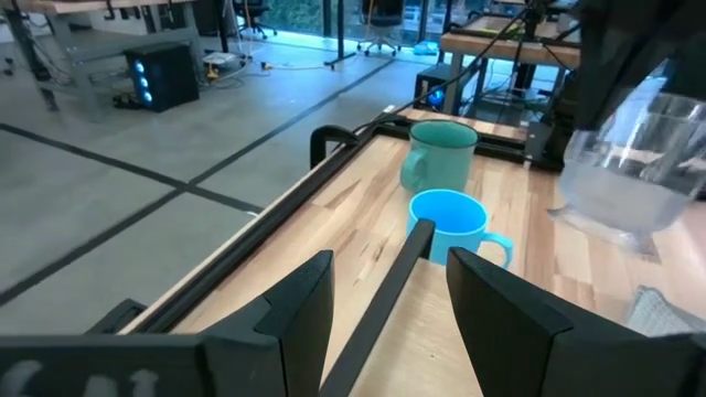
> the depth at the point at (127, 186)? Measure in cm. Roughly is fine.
It's about 211 centimetres away.
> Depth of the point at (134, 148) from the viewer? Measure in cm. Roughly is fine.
Maybe 253 centimetres.
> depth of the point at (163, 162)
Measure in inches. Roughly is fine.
About 93 inches from the camera.
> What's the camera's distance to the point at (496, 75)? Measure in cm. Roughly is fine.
Somewhere near 321 centimetres.
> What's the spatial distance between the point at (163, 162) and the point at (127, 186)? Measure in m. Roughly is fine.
That's roughly 0.32 metres.
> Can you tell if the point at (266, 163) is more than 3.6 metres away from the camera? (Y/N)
N.
